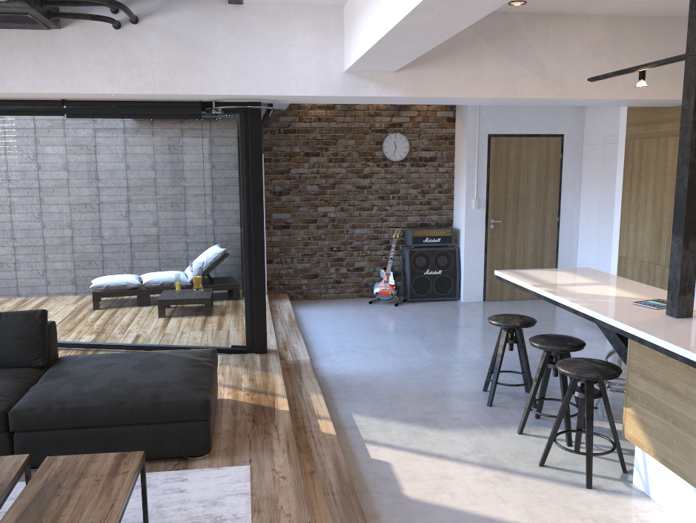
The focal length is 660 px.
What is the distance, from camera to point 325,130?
8363 mm

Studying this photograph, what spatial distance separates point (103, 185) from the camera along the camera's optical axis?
550cm

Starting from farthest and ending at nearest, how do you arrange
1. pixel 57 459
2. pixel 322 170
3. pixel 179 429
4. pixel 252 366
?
pixel 322 170 > pixel 252 366 > pixel 179 429 > pixel 57 459

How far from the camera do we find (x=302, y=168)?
839 cm

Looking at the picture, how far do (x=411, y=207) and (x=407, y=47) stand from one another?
493cm

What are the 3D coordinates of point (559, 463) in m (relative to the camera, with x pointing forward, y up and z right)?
(3.90, -1.20, 1.26)

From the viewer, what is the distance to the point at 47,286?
5.71 metres

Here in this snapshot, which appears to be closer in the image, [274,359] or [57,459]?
[57,459]

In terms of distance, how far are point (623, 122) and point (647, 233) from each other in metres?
1.18

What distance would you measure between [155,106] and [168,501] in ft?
10.1

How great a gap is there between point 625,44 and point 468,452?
3.32 metres

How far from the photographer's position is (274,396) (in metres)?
4.47

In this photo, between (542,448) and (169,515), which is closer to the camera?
(169,515)

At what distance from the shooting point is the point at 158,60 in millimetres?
4562

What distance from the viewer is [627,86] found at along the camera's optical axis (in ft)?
16.8

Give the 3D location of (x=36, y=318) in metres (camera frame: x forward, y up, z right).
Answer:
(4.00, -0.35, -1.90)

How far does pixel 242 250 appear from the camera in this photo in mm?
5418

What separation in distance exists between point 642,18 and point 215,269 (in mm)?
3889

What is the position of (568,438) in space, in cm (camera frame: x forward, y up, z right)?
(414, -112, 139)

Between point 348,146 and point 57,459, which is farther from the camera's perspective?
point 348,146

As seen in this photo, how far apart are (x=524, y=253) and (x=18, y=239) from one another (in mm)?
5865

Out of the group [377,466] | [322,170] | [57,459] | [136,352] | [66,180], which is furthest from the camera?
[322,170]

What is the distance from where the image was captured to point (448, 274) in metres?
8.52
